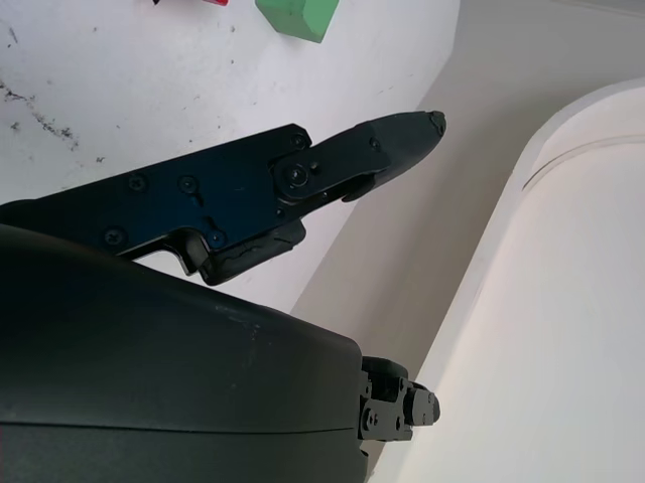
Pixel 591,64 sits 831 mm from the camera.
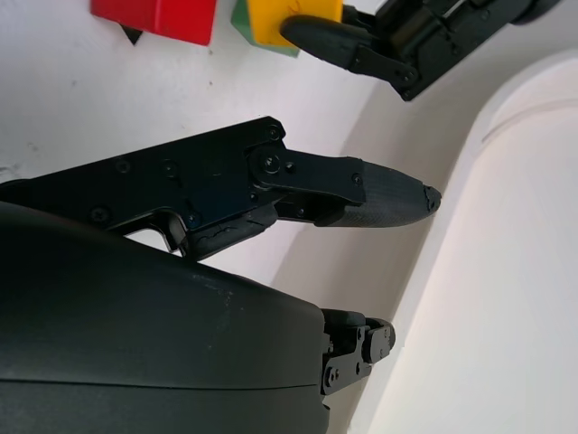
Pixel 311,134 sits 514 mm from the camera.
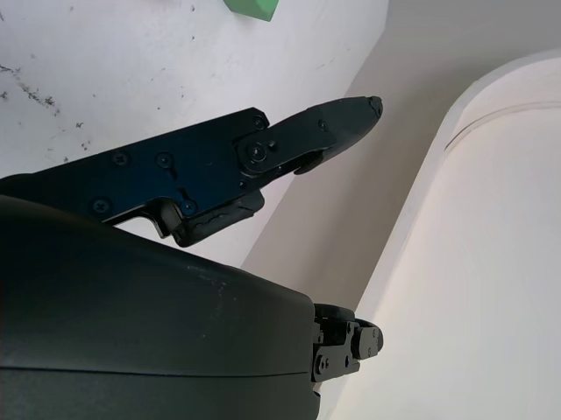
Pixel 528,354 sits 618 mm from the camera.
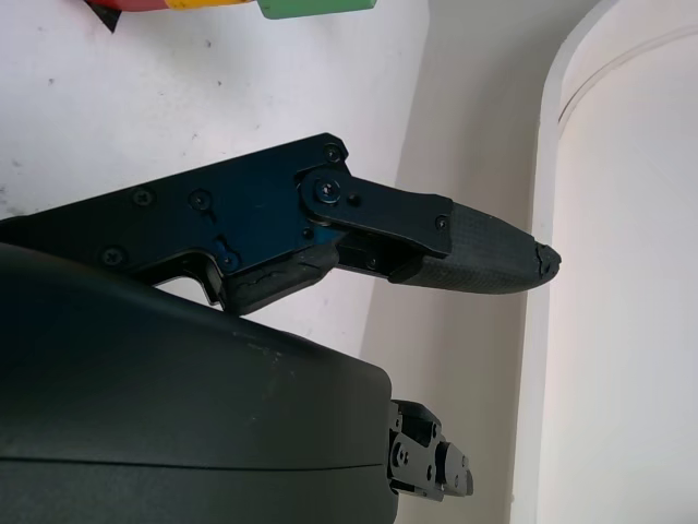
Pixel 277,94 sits 355 mm from the camera.
